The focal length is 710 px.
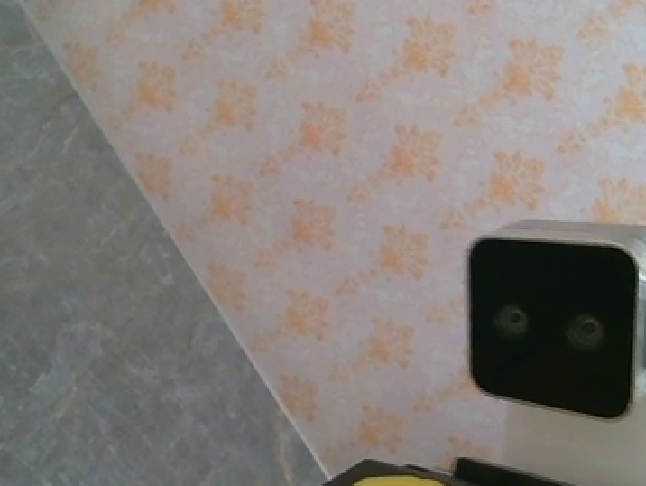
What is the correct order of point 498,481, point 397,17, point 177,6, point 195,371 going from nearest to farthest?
point 498,481 → point 195,371 → point 397,17 → point 177,6

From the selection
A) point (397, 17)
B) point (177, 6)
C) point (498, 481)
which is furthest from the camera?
point (177, 6)

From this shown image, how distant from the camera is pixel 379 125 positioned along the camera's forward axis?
2.230 feet

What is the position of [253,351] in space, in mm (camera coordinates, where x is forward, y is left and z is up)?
(761, 75, -118)

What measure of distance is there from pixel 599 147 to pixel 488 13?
0.150 m

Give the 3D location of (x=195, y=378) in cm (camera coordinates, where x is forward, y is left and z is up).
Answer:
(58.7, 10.7, -11.4)

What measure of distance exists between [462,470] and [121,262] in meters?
0.469

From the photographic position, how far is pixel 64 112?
0.652 meters

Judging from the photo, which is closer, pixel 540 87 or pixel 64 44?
pixel 540 87

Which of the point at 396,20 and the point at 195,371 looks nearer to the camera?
the point at 195,371

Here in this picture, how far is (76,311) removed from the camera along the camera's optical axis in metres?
0.521

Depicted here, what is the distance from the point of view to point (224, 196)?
747 millimetres

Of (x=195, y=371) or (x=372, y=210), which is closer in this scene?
(x=195, y=371)

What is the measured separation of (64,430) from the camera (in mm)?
448

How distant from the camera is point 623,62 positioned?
1.978ft

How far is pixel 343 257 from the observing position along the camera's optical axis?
2.335ft

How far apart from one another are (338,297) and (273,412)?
13.8 cm

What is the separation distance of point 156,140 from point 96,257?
22.6 centimetres

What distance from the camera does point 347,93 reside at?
68.6 cm

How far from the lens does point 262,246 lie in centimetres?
74.0

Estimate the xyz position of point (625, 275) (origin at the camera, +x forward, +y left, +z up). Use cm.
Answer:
(15.3, -6.5, -0.7)

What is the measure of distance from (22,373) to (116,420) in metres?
0.075

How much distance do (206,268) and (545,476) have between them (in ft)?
2.036
